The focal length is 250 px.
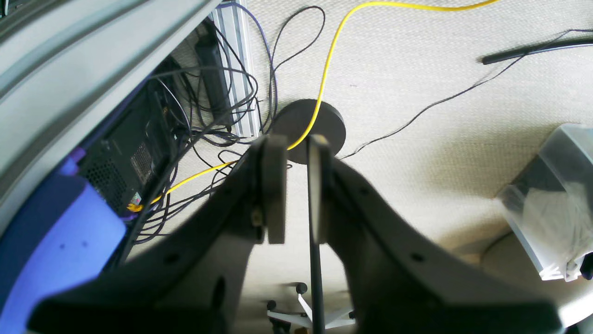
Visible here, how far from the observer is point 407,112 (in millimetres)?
742

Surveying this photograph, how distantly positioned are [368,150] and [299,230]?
0.54 meters

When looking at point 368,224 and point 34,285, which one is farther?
point 34,285

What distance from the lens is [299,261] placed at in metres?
1.44

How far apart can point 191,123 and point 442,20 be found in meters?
0.69

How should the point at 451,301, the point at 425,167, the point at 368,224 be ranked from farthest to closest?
1. the point at 425,167
2. the point at 368,224
3. the point at 451,301

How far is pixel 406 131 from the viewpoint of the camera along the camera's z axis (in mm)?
792

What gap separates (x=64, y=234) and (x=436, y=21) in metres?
0.72

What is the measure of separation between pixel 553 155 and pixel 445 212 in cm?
40.8

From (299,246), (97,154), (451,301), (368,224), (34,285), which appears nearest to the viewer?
(451,301)

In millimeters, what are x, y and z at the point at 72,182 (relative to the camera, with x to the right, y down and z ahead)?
(-114, 7, 127)

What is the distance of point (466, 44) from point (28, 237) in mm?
790

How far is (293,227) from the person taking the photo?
1.17 meters

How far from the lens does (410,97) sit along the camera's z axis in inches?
27.86

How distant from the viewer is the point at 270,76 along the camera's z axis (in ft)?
2.20

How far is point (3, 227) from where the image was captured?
0.380 feet

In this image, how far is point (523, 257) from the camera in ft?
3.50

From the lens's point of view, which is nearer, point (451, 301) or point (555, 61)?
point (451, 301)

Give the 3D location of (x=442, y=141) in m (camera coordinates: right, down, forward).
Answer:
(0.464, -0.083, 0.816)

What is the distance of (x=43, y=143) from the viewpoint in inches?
5.37

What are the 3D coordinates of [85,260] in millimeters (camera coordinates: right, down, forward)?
(-107, 47, 126)

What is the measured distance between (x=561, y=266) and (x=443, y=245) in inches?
21.00

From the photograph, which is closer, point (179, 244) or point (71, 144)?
point (179, 244)
